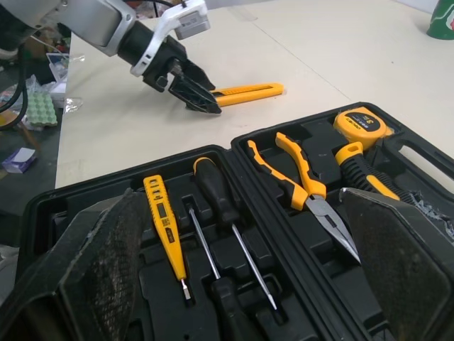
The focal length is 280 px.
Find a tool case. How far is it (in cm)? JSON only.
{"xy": [317, 284], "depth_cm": 18.8}
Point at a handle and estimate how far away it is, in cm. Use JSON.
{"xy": [295, 192], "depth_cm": 24.3}
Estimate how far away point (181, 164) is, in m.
0.282
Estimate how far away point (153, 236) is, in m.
0.233
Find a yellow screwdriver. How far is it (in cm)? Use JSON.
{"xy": [164, 220], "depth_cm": 23.8}
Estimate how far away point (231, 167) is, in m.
0.267
